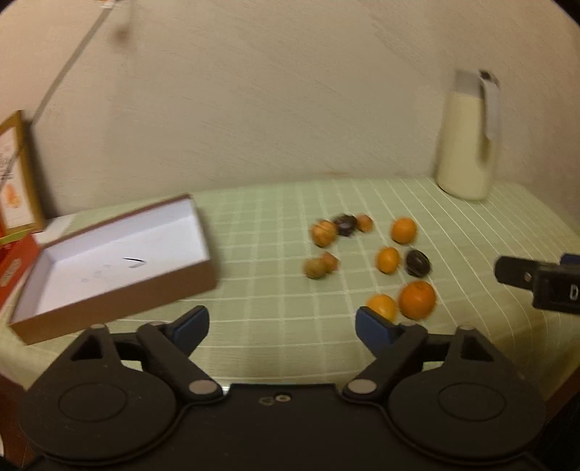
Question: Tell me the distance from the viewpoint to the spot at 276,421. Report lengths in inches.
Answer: 2.0 inches

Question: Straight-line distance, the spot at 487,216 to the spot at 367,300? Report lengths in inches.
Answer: 13.4 inches

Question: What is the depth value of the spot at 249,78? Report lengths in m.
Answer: 0.442 meters

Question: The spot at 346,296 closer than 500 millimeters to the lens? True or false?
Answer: True

